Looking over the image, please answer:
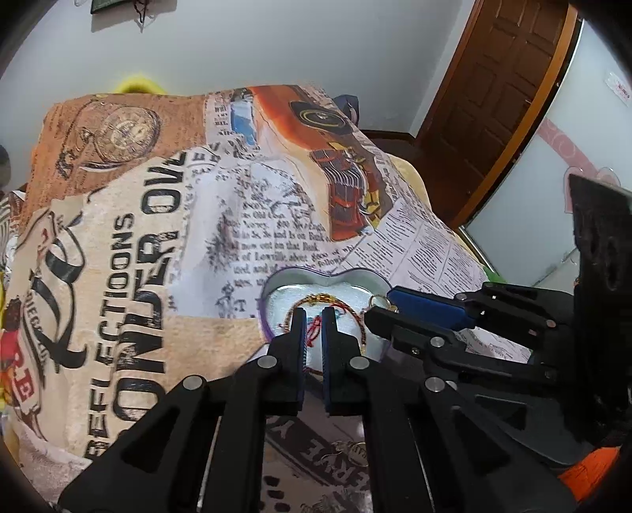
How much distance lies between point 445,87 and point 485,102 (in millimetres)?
369

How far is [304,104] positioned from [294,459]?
0.630m

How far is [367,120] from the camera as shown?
1583mm

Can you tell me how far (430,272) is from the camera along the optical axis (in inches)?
9.26

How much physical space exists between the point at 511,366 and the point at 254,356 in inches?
6.20

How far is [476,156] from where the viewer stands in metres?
1.382

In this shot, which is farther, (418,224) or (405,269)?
(418,224)

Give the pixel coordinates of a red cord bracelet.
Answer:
(314,328)

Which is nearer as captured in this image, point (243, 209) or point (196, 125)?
point (243, 209)

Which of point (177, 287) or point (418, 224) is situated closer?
point (177, 287)

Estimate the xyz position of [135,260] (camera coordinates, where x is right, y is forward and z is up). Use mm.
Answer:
(-150, 161, -5)

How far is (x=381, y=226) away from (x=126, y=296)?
25.7 centimetres

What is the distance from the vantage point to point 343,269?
0.218m

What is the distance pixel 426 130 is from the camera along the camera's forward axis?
5.565ft

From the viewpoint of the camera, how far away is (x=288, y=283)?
0.570ft

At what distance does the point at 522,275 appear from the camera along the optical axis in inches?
33.50

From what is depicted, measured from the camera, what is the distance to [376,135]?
1.755m

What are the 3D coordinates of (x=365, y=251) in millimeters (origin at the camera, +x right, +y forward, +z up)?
(49, 236, 3)
